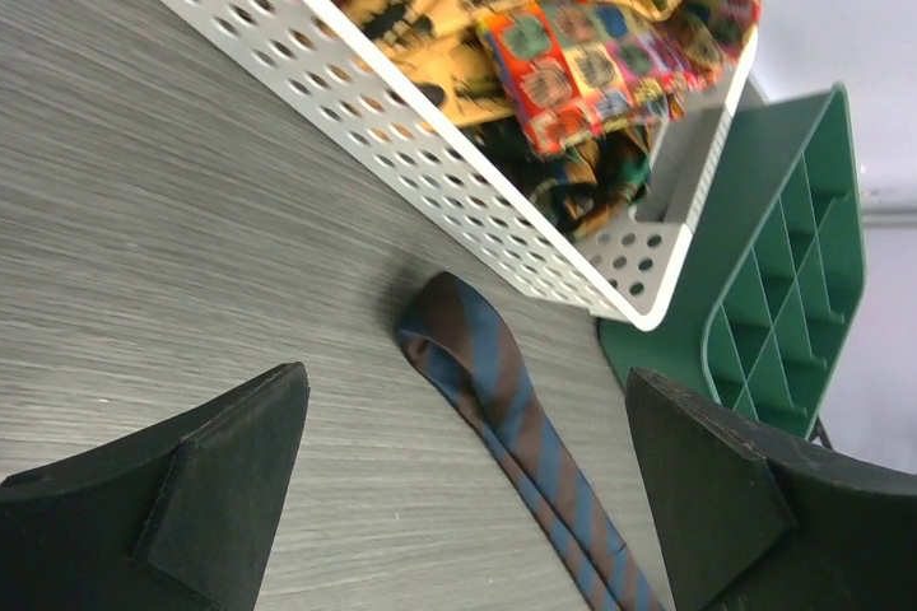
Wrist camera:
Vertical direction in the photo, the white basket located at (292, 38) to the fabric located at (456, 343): down.
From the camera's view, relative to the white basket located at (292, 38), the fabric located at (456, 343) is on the right.
